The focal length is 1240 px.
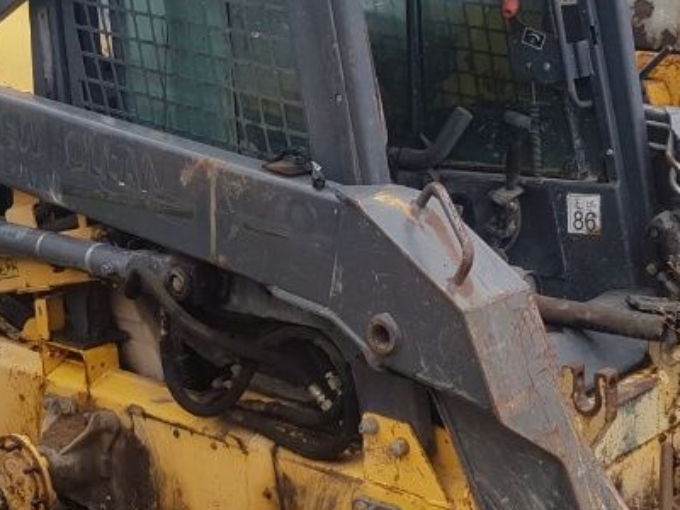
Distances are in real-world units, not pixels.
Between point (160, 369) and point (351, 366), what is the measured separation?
91 centimetres

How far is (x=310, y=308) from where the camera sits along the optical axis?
275 centimetres

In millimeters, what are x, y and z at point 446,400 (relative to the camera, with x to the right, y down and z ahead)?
(225, 307, 2634)

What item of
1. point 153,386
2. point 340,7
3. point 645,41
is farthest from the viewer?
point 645,41

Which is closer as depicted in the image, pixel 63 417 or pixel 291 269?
pixel 291 269

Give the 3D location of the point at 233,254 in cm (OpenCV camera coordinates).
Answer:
(-25, 0, 292)

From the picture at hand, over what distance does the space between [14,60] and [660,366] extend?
2.17 metres

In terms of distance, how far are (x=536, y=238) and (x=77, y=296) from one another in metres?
1.38

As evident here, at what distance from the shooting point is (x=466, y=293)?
8.14ft

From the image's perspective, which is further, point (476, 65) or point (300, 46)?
point (476, 65)

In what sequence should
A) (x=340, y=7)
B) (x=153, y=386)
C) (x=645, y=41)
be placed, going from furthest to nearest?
(x=645, y=41)
(x=153, y=386)
(x=340, y=7)

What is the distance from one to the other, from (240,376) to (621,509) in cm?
102

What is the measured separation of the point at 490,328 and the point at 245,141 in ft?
3.05

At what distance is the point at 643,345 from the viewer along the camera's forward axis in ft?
10.8

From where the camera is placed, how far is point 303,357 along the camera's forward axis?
3.16 m

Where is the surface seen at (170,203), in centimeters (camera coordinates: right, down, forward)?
(-41, -13, 304)

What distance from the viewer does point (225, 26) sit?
3084 millimetres

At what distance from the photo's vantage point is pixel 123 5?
3348mm

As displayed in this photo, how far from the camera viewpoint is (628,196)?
3542mm

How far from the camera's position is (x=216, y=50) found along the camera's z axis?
3.12 metres

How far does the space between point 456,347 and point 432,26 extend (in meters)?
1.55

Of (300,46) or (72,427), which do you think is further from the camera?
(72,427)

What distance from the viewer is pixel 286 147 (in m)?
3.00
